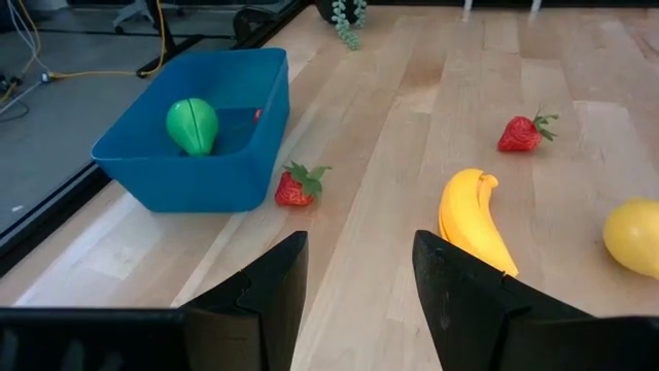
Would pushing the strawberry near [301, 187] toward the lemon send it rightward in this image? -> yes
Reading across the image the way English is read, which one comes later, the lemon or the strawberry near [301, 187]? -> the lemon
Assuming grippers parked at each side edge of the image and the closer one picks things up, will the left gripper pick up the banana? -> no
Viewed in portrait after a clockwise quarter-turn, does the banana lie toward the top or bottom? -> bottom
